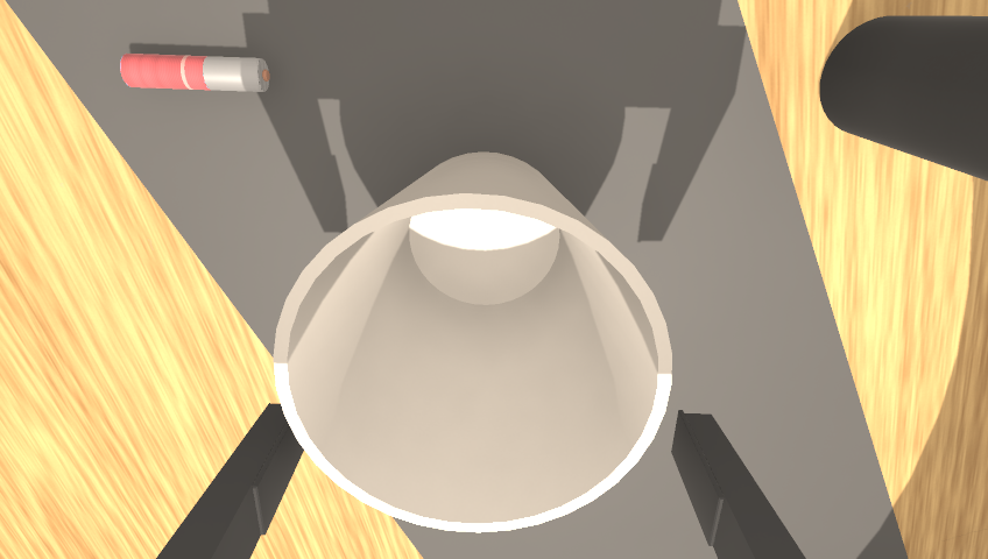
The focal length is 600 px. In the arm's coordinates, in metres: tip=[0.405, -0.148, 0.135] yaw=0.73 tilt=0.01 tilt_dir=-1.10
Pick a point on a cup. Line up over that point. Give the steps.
Cup: pixel (473, 353)
Where the gripper would land: (493, 300)
Error right in the image ~ -0.005 m
Error up in the image ~ -0.006 m
Image right, in the arm's axes = (cos(yaw), sin(yaw)) = (cos(0.73), sin(0.73)) = (0.745, 0.667)
Image up, in the arm's axes = (-sin(yaw), cos(yaw)) = (-0.667, 0.745)
Move = error right * image right + error up * image up = -0.005 * (0.745, 0.667) + (-0.006) * (-0.667, 0.745) = (0.000, -0.008) m
Goal = tip + move = (0.405, -0.148) + (0.000, -0.008) = (0.405, -0.156) m
Length of the move = sqrt(0.000**2 + (-0.008)**2) = 0.008 m
Lined up already (within 0.02 m)? 0.008 < 0.02, so yes
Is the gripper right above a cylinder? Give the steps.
Cylinder: pixel (915, 87)
Where the gripper would land: (493, 300)
Error right in the image ~ 0.106 m
Error up in the image ~ 0.085 m
Image right, in the arm's axes = (cos(yaw), sin(yaw)) = (cos(0.73), sin(0.73)) = (0.745, 0.667)
Image up, in the arm's axes = (-sin(yaw), cos(yaw)) = (-0.667, 0.745)
Move = error right * image right + error up * image up = 0.106 * (0.745, 0.667) + 0.085 * (-0.667, 0.745) = (0.022, 0.134) m
Goal = tip + move = (0.405, -0.148) + (0.022, 0.134) = (0.427, -0.014) m
Length of the move = sqrt(0.022**2 + 0.134**2) = 0.136 m
Lined up (within 0.02 m)? 0.136 >= 0.02, so no
